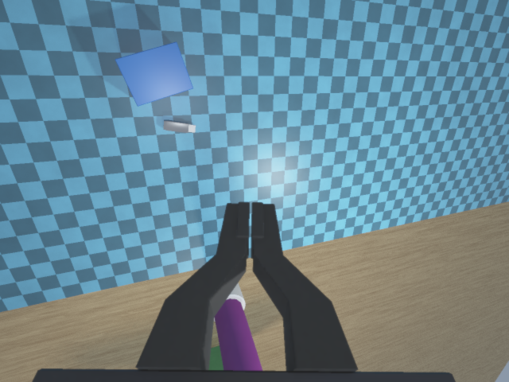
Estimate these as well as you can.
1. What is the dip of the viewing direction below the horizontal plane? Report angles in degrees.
60
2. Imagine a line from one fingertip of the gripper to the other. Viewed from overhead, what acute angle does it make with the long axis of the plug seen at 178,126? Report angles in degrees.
9
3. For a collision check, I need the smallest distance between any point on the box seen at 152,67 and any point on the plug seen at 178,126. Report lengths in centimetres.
3
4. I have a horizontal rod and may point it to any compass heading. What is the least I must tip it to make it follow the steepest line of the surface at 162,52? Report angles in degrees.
0
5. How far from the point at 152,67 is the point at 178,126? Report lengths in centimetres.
10
